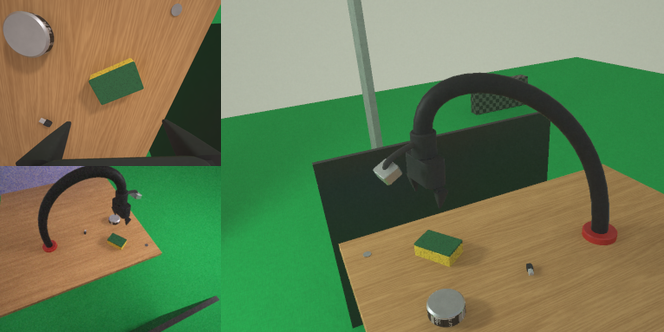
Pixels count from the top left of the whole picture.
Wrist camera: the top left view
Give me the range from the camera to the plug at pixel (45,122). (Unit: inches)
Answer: Maybe 13.7 in.
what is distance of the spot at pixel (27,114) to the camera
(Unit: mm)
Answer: 349 mm from the camera.
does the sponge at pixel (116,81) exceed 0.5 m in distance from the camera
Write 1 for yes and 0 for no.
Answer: 0
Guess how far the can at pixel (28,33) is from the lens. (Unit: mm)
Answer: That's 231 mm.
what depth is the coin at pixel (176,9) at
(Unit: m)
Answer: It's roughly 0.254 m from the lens.
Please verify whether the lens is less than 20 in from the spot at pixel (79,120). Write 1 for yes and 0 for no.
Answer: 1
